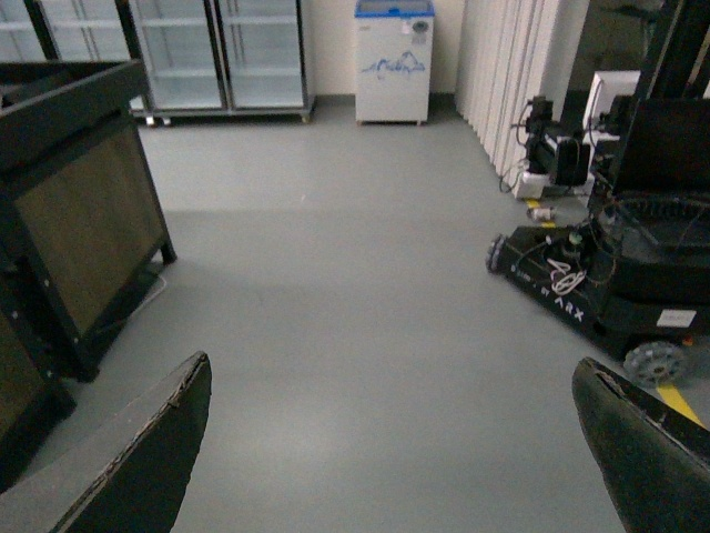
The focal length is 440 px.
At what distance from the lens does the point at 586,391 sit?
0.095 metres

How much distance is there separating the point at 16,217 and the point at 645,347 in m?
1.477

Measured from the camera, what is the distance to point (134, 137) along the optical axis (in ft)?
4.730

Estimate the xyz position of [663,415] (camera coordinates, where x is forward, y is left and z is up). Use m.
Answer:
(0.077, -0.055, -0.025)

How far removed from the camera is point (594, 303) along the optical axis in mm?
1155

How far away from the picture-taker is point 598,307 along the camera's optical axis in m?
1.116

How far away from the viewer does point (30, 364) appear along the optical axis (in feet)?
3.185

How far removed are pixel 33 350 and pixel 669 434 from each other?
47.22 inches

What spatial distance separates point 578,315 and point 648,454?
1.320m

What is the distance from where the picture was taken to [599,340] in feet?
3.986

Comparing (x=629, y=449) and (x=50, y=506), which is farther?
(x=629, y=449)

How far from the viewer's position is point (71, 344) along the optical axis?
1072 mm

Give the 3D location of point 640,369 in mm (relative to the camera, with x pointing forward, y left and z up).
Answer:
(1097, -715, -244)

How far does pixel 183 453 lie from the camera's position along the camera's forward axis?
86 mm
